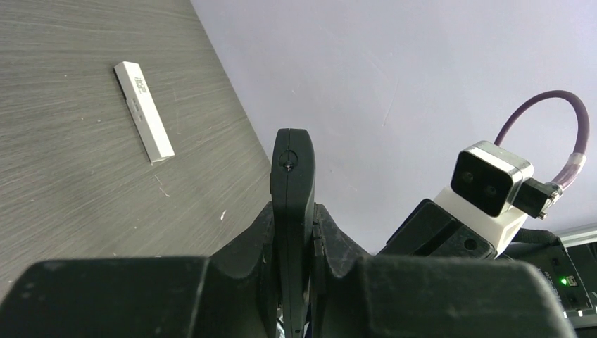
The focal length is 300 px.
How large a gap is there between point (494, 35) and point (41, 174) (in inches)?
32.35

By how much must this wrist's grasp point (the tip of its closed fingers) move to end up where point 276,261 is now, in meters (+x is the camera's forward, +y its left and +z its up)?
(-0.044, 0.005, -0.013)

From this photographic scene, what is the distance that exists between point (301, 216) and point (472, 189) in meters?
0.179

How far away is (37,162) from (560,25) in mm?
914

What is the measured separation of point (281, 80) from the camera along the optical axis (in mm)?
770

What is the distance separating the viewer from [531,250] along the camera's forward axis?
0.805 ft

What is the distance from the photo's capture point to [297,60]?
2.452ft

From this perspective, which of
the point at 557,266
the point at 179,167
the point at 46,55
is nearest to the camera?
the point at 557,266

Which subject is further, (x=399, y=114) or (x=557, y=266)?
(x=399, y=114)

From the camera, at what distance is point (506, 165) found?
8.05 inches

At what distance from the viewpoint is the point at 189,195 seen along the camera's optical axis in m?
0.506

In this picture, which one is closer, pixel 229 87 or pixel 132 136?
pixel 132 136

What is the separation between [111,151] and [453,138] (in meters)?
0.709

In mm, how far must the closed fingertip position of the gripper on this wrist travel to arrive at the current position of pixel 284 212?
55

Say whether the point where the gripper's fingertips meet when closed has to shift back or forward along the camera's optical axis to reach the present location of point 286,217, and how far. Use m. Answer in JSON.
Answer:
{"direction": "back", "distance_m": 0.054}

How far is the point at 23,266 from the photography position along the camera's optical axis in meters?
0.280

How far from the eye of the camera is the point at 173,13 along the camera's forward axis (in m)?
0.644

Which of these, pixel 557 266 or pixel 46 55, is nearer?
pixel 557 266

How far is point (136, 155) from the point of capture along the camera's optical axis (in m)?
0.437

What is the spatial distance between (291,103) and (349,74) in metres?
0.161

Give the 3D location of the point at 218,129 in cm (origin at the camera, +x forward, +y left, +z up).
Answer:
(65.2, 17.1, 8.7)

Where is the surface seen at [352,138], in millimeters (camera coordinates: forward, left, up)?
(783, -138, 81)

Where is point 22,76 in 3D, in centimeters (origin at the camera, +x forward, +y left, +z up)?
(33.5, 30.7, 10.4)

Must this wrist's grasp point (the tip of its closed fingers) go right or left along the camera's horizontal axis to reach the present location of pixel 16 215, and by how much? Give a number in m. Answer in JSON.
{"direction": "left", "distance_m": 0.267}

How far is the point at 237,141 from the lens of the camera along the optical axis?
708 mm

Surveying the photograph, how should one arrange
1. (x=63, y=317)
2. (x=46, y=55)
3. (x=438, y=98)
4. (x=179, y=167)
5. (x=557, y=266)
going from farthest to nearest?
1. (x=438, y=98)
2. (x=179, y=167)
3. (x=46, y=55)
4. (x=557, y=266)
5. (x=63, y=317)

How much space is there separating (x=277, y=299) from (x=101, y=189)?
348 mm
